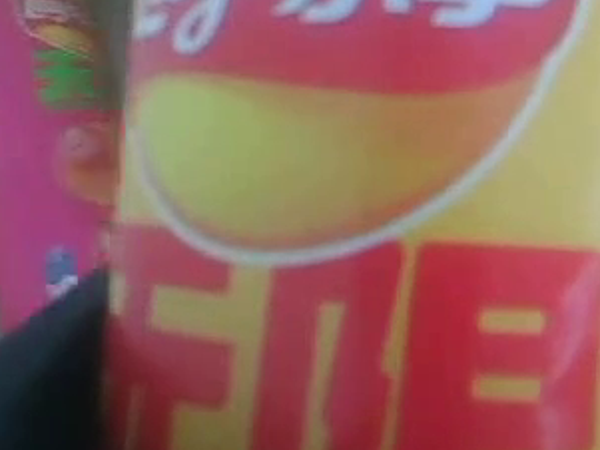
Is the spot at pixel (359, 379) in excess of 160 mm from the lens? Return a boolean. false
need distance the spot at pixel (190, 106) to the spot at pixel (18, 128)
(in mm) ~309 mm
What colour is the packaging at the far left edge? pink-purple
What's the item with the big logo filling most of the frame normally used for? holding snack food
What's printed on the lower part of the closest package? It has large, bold red block characters on a yellow background.
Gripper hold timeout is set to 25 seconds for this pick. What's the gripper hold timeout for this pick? 25 seconds
